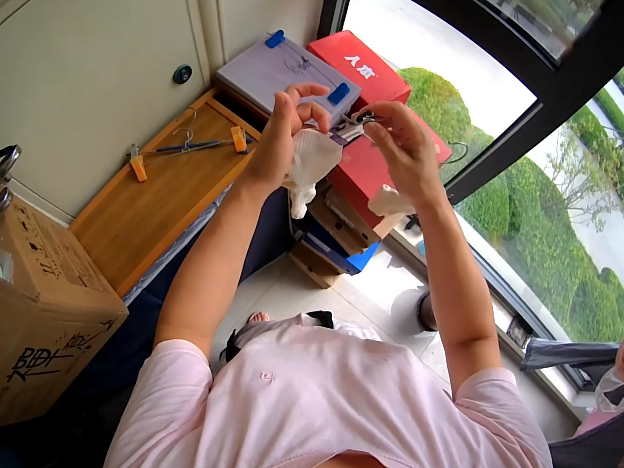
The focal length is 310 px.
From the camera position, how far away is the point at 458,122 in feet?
11.769

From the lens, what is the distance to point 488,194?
4.210 meters

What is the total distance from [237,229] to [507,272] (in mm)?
1443

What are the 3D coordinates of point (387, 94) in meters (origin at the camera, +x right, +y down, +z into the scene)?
(0.207, -0.365, 0.732)

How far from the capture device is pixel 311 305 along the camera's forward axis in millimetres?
1324

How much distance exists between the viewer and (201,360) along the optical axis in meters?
0.279

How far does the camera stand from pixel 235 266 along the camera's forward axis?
34.2cm

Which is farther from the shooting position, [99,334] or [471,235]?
[471,235]

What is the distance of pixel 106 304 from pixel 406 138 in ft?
1.661

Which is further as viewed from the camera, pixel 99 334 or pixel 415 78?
pixel 415 78

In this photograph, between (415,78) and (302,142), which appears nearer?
(302,142)

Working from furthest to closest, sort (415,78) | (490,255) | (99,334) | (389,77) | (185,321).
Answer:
(415,78), (490,255), (389,77), (99,334), (185,321)

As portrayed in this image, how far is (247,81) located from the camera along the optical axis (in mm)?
622

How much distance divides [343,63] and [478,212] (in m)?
4.262

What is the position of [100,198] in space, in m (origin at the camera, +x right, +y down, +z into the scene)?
(-0.463, -0.071, 0.551)

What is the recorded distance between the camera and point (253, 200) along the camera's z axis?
0.318 meters

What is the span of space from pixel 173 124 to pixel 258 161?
1.428 ft

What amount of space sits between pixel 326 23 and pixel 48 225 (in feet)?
3.132

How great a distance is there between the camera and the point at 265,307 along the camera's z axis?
1.299 meters

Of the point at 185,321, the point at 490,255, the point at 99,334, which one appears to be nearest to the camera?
the point at 185,321

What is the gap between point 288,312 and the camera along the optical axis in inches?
52.15

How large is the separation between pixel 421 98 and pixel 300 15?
3.213 metres

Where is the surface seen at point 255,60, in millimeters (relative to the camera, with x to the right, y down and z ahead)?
(-128, -412, 633)
